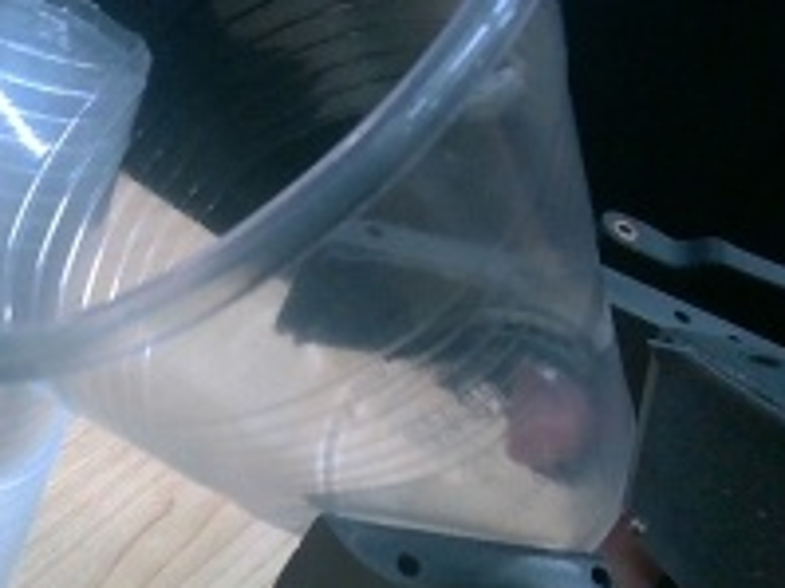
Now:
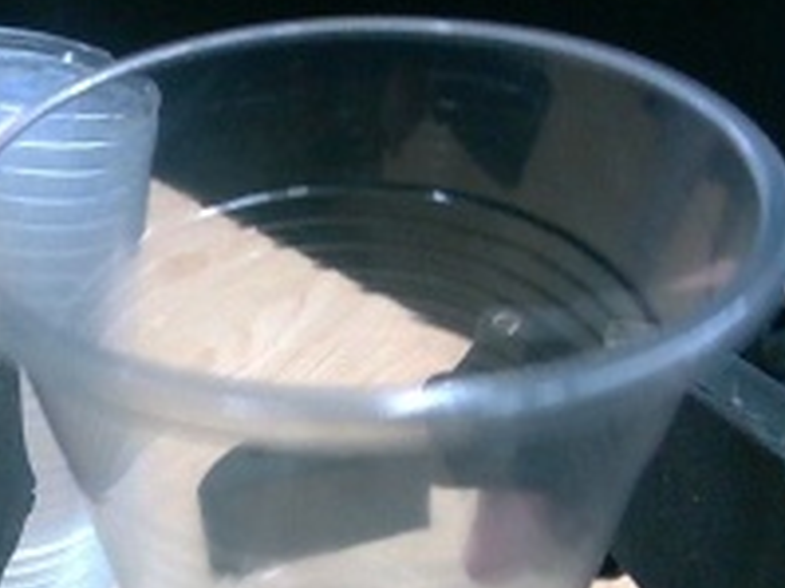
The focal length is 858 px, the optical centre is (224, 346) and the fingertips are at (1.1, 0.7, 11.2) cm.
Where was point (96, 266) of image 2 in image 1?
[68, 218]
